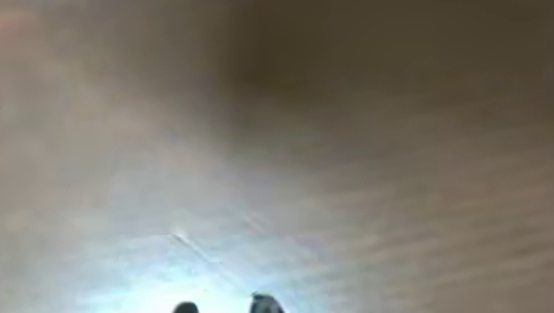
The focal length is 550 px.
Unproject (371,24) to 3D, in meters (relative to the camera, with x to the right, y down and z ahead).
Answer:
(0.029, -0.042, 0.180)

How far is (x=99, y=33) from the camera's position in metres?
0.18

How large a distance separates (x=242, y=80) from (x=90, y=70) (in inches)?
1.97

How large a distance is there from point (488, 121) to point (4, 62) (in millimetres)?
159

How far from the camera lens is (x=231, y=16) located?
17.8cm

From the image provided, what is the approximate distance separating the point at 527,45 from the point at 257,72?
0.09 metres

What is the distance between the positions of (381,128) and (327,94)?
0.02 meters

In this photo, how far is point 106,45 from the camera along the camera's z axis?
176 mm

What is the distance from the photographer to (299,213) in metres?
0.18

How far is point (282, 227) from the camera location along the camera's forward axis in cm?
18.2

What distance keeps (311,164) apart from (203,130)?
3.7 cm

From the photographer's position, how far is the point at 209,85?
179 mm

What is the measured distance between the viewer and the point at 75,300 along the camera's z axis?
18.0 centimetres

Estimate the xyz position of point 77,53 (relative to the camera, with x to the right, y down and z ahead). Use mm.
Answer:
(-66, -34, 176)

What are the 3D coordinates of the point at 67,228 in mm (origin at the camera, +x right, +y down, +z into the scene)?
(-71, 24, 179)

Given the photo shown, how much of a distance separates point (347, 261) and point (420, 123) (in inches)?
1.97

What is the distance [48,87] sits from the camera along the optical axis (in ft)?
0.58

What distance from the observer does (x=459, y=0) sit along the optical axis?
0.593 ft
